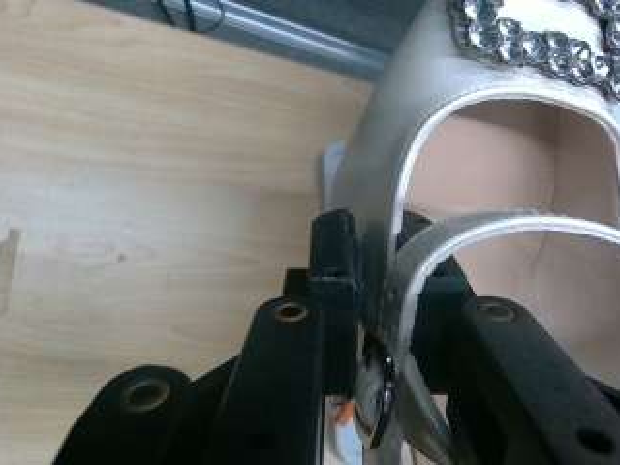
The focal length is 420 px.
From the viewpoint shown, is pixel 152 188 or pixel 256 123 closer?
pixel 152 188

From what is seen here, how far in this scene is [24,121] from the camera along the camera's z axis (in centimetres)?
29.1

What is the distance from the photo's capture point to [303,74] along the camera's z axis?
0.395 metres

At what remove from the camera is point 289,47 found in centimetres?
119.6

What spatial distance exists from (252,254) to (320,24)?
115.1 cm

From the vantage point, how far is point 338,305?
8.1cm

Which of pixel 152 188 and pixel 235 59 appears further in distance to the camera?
pixel 235 59

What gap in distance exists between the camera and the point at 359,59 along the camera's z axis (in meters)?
1.288

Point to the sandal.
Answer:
(500, 146)

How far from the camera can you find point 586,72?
0.411 ft

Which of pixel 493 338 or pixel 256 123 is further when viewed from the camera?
pixel 256 123

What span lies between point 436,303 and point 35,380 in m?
0.260

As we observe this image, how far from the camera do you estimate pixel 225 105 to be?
353 mm

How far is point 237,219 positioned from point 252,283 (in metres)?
0.051

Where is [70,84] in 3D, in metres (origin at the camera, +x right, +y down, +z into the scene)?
(-0.172, -0.107, 0.310)

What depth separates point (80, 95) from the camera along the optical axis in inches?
12.21

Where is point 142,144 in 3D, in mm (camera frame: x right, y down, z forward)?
(-124, -65, 317)

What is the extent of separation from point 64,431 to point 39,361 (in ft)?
0.141
